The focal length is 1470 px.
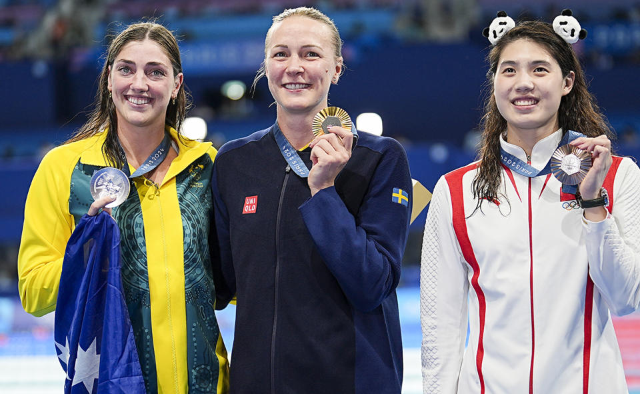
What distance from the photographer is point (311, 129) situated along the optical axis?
4.95 metres

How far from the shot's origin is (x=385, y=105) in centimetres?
2267

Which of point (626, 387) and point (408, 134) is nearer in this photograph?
point (626, 387)

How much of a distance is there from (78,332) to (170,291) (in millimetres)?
353

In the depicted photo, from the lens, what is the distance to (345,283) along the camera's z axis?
4414mm

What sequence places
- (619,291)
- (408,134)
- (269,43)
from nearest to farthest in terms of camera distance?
(619,291), (269,43), (408,134)

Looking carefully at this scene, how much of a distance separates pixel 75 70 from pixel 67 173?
19.9m

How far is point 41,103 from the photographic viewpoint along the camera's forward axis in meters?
23.5

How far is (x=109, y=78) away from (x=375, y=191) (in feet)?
3.71

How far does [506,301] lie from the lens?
445cm

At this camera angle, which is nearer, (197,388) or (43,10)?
(197,388)

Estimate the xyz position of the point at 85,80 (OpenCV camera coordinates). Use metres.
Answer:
(-3.94, -1.96, 24.64)

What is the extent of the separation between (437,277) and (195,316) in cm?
80

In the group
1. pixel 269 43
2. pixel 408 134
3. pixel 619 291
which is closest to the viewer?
pixel 619 291

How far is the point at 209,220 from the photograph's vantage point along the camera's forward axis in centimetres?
508

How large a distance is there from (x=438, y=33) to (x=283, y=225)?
19380 millimetres

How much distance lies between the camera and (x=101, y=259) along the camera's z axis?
15.1ft

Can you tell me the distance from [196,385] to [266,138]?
92 centimetres

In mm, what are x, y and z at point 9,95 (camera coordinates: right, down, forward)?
(-4947, -1612, 23328)

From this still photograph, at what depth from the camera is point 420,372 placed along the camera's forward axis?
1004 cm

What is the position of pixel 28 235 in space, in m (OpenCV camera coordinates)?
(-0.96, 0.13, 4.85)

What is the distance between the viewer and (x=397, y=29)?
78.6 ft

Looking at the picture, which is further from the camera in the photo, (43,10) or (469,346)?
(43,10)
